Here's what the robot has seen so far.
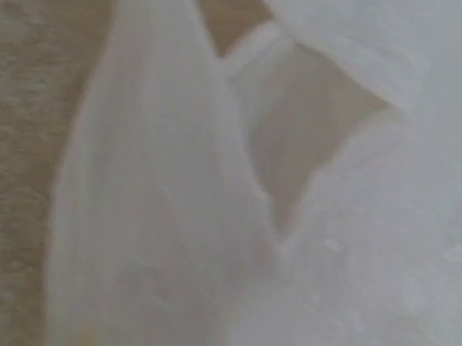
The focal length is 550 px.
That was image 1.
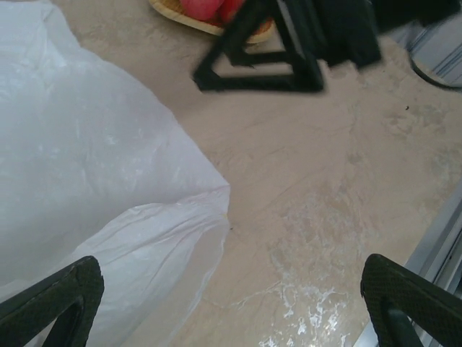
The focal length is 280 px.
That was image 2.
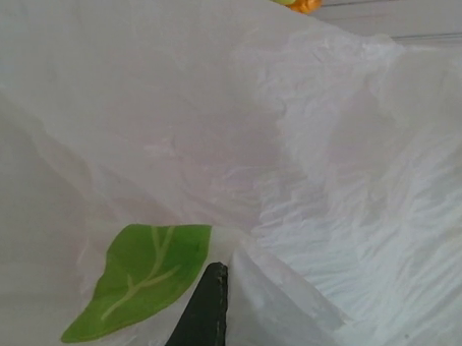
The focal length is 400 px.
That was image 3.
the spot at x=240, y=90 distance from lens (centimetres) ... 28.0
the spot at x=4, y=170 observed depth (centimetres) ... 19.8
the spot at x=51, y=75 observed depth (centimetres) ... 22.5
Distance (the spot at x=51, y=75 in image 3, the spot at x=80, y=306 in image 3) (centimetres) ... 12.9
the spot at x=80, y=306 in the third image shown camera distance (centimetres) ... 19.8
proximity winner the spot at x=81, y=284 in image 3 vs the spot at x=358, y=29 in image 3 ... spot at x=81, y=284 in image 3
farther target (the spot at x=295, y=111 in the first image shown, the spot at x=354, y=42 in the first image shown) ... spot at x=295, y=111 in the first image shown
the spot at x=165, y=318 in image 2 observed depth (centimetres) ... 23.6
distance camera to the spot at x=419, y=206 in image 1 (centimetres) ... 23.0
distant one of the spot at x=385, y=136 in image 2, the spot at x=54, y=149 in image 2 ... spot at x=385, y=136 in image 2
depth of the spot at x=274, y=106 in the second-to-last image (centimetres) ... 38.4
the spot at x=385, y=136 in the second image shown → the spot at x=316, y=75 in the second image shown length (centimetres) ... 32.8
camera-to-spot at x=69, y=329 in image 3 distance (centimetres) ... 19.2
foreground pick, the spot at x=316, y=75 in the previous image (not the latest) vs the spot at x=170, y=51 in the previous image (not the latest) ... spot at x=316, y=75 in the previous image (not the latest)
